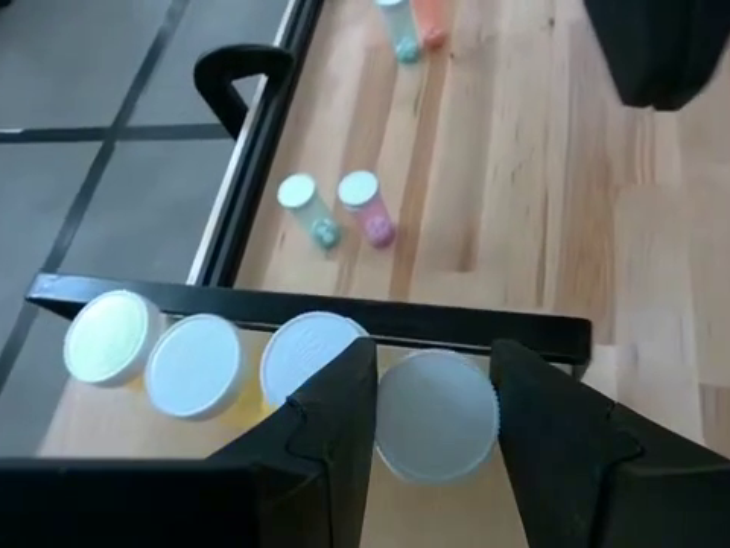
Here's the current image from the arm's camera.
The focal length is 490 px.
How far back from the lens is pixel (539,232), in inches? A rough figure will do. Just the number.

13

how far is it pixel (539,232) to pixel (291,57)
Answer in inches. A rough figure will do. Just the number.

11

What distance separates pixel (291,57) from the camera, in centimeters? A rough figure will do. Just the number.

44

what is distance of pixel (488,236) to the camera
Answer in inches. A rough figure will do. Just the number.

14

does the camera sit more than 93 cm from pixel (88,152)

yes

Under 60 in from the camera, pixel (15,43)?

no

